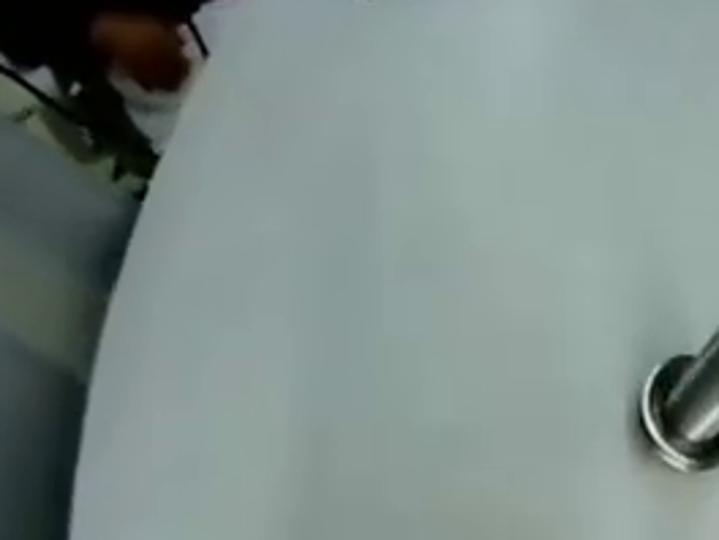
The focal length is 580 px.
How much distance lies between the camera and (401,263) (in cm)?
21.9

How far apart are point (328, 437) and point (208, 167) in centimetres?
15.3

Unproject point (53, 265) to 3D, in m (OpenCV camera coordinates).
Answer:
(-0.142, -0.011, 0.244)

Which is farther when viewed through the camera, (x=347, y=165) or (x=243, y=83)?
(x=243, y=83)

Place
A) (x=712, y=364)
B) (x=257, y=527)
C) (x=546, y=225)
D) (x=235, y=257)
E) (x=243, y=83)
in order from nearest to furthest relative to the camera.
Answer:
(x=712, y=364) → (x=257, y=527) → (x=546, y=225) → (x=235, y=257) → (x=243, y=83)

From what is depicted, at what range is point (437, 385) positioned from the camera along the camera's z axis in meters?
0.189

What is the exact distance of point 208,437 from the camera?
0.646 ft

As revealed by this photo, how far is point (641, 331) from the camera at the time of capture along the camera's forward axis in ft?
0.605

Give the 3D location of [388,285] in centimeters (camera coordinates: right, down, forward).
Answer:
(1.1, 0.6, 21.5)

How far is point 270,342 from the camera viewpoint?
0.697ft

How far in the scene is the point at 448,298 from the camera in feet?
0.677

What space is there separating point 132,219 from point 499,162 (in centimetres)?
17.8

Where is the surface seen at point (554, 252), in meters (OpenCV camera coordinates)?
(0.072, -0.008, 0.209)

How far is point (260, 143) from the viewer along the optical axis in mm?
277

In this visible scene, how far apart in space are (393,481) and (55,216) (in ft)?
0.649

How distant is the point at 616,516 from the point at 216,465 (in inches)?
5.34

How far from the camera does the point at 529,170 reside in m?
0.234

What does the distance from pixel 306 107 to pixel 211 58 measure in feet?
0.323

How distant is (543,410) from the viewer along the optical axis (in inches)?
6.93

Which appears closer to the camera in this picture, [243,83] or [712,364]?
[712,364]

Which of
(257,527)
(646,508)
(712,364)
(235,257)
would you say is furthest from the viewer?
(235,257)

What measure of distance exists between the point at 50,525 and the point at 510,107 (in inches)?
10.59

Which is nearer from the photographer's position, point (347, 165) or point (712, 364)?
point (712, 364)
